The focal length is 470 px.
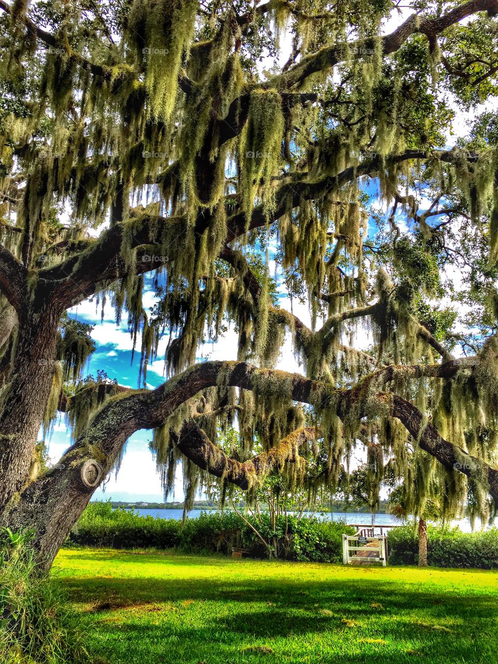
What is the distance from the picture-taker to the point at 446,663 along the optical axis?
12.2 feet

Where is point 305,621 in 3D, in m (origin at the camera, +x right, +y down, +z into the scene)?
(0.63, 3.23, 5.28)

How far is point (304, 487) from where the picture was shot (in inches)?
428

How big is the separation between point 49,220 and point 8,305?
6.26 ft

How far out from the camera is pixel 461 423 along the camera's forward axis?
249 inches

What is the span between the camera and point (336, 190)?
6.44 m

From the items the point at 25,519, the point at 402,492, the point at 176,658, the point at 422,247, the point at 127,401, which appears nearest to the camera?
the point at 176,658

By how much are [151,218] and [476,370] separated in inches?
177

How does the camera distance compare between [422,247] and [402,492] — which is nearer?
[422,247]

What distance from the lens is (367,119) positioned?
6.41 m

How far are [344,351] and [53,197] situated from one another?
17.6ft

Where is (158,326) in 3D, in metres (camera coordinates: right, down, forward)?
(-1.50, -0.10, 7.85)

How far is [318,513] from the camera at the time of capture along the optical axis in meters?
19.4

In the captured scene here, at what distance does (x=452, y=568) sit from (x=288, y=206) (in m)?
12.9

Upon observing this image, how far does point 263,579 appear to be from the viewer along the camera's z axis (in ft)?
30.2

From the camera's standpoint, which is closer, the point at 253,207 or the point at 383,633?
the point at 383,633

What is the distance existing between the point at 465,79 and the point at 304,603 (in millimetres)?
7590

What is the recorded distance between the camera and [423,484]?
24.4ft

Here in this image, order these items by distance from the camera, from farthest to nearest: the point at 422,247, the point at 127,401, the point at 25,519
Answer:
the point at 422,247, the point at 127,401, the point at 25,519

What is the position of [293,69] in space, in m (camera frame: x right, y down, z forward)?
(0.54, -3.22, 5.78)

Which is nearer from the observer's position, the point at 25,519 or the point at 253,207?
the point at 25,519

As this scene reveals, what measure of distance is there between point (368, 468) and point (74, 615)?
6075mm

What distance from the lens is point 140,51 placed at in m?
5.14
